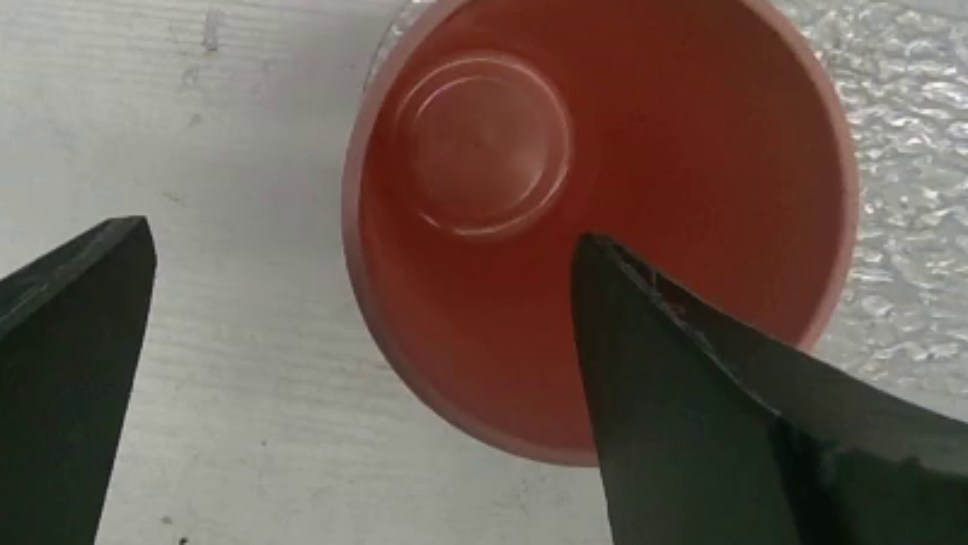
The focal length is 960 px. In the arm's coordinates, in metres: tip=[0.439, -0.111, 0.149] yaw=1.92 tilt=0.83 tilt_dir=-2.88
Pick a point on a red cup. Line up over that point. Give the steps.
Red cup: at (601, 85)
Where the gripper would land: (356, 242)
Error right in the picture ~ 0.070 m
Error up in the picture ~ 0.025 m
Picture right, in the arm's axes = (cos(yaw), sin(yaw)) = (cos(1.92), sin(1.92)) = (-0.342, 0.940)
Picture up, in the arm's axes = (-sin(yaw), cos(yaw)) = (-0.940, -0.342)
Move = error right * picture right + error up * picture up = 0.070 * (-0.342, 0.940) + 0.025 * (-0.940, -0.342) = (-0.047, 0.057) m
New position = tip + move = (0.439, -0.111) + (-0.047, 0.057) = (0.392, -0.054) m
Length of the move = sqrt((-0.047)**2 + 0.057**2) = 0.074 m
Lined up to begin with (within 0.02 m)? 0.074 >= 0.02, so no
